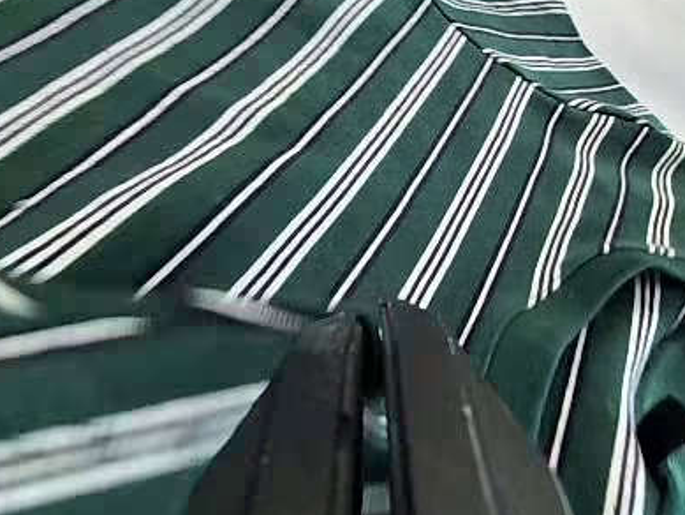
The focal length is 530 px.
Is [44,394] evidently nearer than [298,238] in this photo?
Yes

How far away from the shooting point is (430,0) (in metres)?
0.278

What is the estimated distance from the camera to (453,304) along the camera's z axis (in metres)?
0.164

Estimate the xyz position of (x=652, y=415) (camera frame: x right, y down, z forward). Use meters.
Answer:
(0.093, 0.048, 0.161)

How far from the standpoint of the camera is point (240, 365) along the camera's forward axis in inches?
4.88

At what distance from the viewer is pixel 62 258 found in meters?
0.130

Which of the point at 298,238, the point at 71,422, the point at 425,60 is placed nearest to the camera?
the point at 71,422

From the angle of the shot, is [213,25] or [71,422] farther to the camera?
[213,25]

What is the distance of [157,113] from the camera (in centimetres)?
16.3

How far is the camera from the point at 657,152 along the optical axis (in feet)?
0.877

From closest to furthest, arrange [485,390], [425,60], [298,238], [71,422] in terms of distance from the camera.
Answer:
[485,390] < [71,422] < [298,238] < [425,60]

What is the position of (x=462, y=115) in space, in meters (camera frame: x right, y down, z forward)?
(0.048, -0.056, 0.221)

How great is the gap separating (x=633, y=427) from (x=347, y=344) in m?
0.113

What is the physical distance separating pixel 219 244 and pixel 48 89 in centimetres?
7.0

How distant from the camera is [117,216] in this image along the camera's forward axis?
0.141 m

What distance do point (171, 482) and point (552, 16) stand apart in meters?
0.320

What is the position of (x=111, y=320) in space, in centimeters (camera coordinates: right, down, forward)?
(-5.3, 1.5, 12.0)

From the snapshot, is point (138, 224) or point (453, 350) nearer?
point (453, 350)

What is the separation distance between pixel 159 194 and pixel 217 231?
0.063 feet

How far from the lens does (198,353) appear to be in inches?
4.85

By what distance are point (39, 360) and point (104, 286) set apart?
2.5 centimetres

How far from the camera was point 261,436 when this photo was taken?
0.210 feet

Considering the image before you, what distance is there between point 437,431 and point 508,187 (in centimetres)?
15.8
